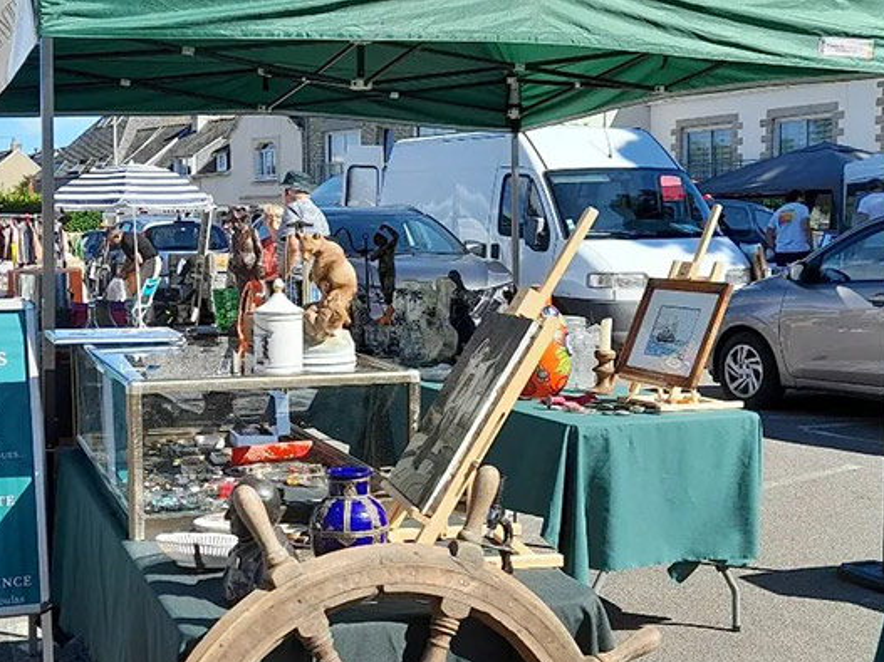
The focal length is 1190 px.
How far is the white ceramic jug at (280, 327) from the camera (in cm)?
342.6
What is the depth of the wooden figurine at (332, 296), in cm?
414.8
